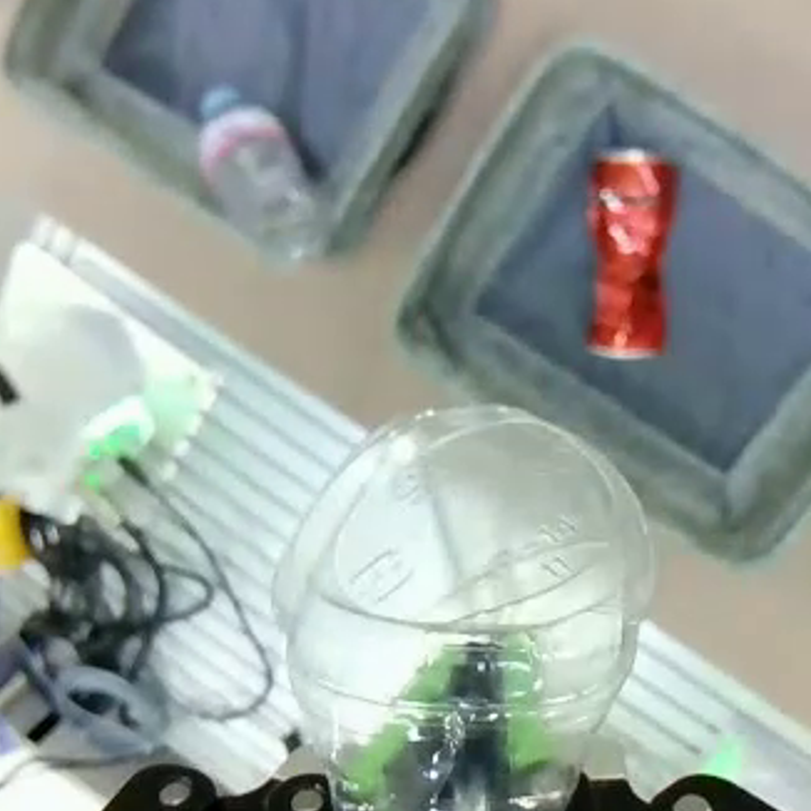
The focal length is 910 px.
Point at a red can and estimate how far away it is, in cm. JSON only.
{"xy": [633, 180], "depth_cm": 51.5}
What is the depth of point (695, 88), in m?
0.54
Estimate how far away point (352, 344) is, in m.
0.64
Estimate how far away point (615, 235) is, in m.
0.53
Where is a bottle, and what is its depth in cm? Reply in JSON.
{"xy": [250, 167], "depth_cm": 51.0}
